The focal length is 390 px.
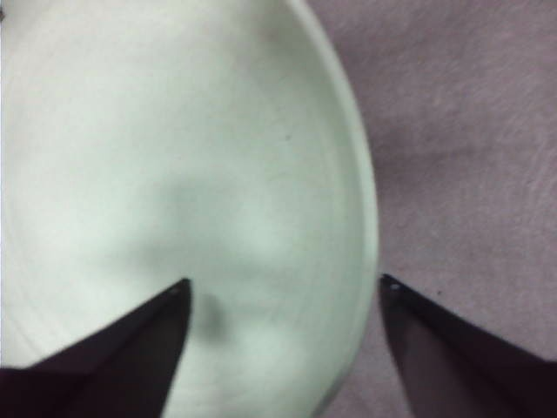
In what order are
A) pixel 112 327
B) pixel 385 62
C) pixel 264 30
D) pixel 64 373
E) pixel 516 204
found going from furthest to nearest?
1. pixel 385 62
2. pixel 516 204
3. pixel 264 30
4. pixel 112 327
5. pixel 64 373

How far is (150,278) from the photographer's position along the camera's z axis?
0.15m

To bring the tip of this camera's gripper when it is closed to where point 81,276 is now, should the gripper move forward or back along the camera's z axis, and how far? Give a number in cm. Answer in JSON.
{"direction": "forward", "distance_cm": 2.2}

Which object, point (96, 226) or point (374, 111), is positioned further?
point (374, 111)

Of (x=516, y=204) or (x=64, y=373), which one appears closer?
(x=64, y=373)

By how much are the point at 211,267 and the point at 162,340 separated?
0.144 feet

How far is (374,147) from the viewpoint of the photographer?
1.101ft

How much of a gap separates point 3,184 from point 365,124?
26.1 centimetres

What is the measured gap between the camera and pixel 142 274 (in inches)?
5.95

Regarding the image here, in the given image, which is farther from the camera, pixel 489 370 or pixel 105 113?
pixel 105 113

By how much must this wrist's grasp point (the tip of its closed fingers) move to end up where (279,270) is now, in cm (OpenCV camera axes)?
(-0.2, -0.5, 0.8)

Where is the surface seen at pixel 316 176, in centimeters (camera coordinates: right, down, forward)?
(1.1, -1.1, 13.5)

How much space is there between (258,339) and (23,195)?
0.11 m

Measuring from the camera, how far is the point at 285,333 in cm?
13.8

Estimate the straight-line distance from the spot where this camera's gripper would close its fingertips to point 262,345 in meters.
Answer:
0.03

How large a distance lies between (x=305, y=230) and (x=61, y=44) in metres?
0.11

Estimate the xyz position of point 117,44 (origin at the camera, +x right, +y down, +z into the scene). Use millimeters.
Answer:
(-61, -60, 144)

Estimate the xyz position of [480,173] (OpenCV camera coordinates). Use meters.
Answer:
(0.144, -0.026, 0.292)

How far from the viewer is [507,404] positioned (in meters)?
0.07

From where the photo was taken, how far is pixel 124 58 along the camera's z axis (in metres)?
0.14

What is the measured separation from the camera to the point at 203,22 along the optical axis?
0.14 meters

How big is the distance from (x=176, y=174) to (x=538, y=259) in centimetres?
26.4

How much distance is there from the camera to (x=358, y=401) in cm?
42.5

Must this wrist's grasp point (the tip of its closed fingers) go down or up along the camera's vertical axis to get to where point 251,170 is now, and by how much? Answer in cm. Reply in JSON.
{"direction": "up", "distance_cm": 4.1}

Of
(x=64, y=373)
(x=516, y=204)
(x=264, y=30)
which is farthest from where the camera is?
(x=516, y=204)

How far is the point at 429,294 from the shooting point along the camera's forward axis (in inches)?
13.41

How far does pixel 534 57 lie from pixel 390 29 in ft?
0.34
